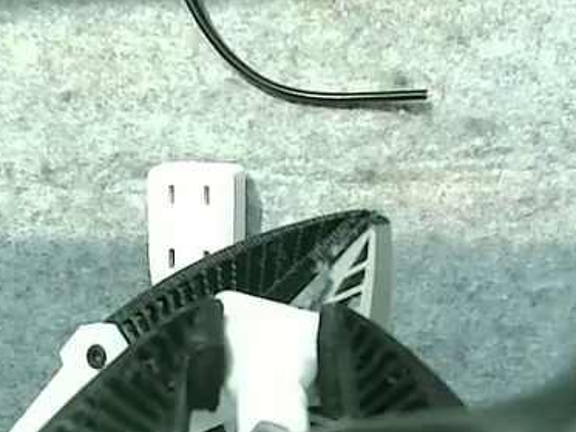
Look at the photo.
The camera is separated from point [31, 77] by 9.9 in.
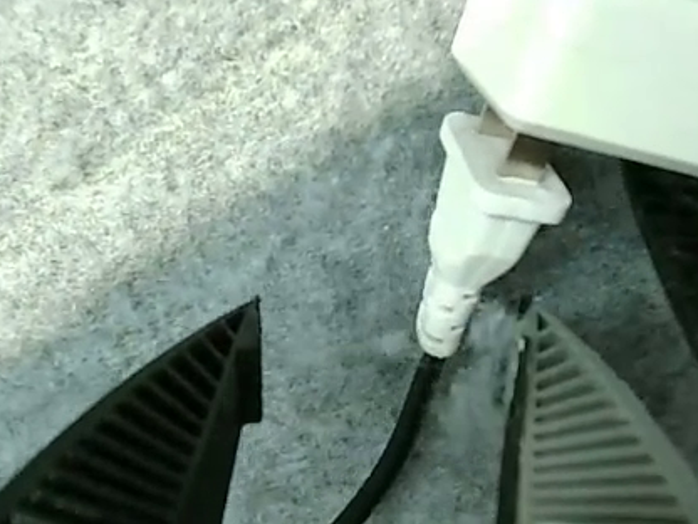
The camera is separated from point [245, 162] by 5.3 in.
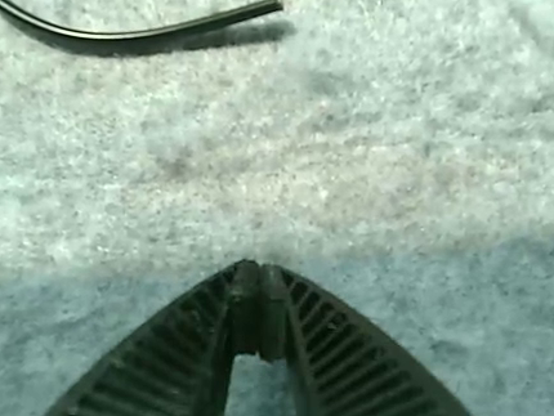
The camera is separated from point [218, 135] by 5.5 in.
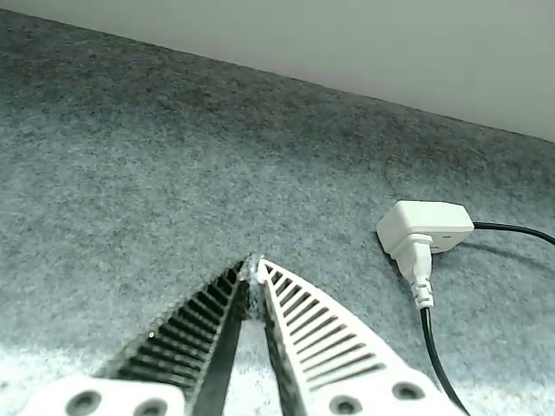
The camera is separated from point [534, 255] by 10.6 in.
